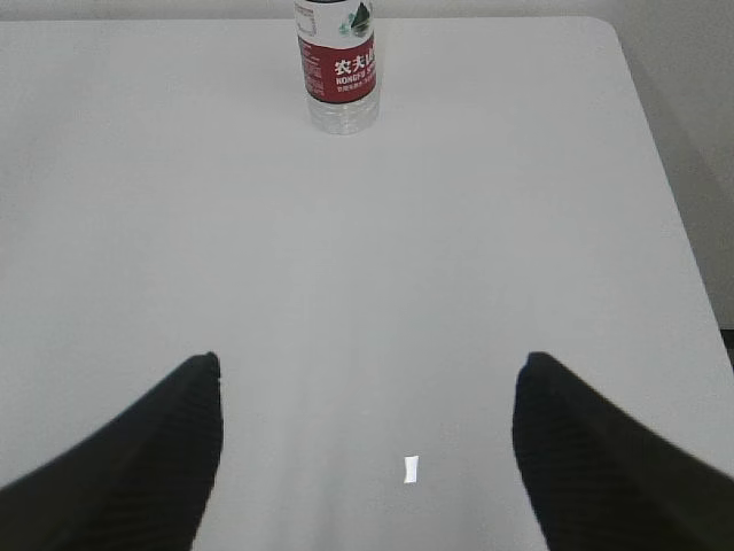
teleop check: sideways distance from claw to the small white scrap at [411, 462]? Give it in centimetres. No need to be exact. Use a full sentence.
The left/right displacement of the small white scrap at [411, 462] relative to the tool tip is 3 centimetres to the right.
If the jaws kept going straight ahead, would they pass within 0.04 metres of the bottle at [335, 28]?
nope
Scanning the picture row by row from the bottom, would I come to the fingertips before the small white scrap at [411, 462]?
Nope.
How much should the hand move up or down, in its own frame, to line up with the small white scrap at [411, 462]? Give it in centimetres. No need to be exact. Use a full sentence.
The gripper's vertical error to the small white scrap at [411, 462], expressed in its own frame, is 17 centimetres down.
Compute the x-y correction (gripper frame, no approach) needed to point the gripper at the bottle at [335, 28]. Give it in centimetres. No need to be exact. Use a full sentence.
The sideways and vertical offset from the gripper's axis to the bottle at [335, 28] is 1 centimetre to the left and 5 centimetres up.
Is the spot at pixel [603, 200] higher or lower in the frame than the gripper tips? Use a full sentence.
The spot at pixel [603, 200] is higher in the frame.
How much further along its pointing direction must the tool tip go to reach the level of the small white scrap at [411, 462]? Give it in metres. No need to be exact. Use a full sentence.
For the fingertips to be even with the small white scrap at [411, 462], the arm must advance 0.14 metres.
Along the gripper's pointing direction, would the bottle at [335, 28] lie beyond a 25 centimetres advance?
yep
